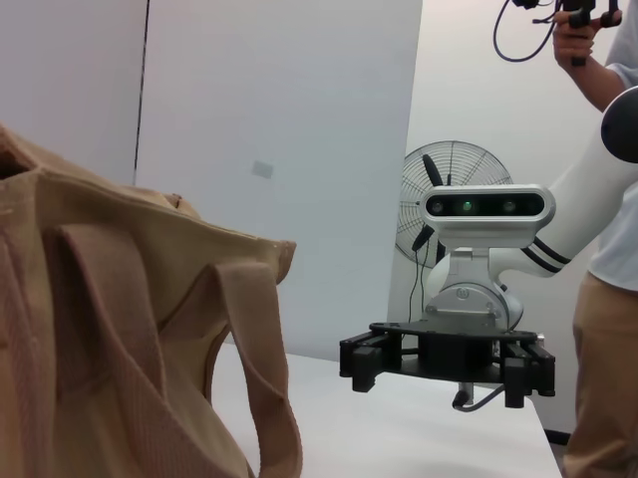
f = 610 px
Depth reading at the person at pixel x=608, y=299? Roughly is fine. About 1253 mm
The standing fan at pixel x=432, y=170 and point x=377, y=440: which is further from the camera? The standing fan at pixel x=432, y=170
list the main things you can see Fabric bag, robot arm with gripper and camera, fan, person, white table
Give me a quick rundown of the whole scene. A tan fabric bag with wide straps fills the left side, next to a white tabletop. On the right, a white robot arm with a camera module and a dark gripper reaches over the table. Someone stands at the right edge holding up a black device, and there's a fan in front of the pale wall behind.
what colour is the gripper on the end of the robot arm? Black
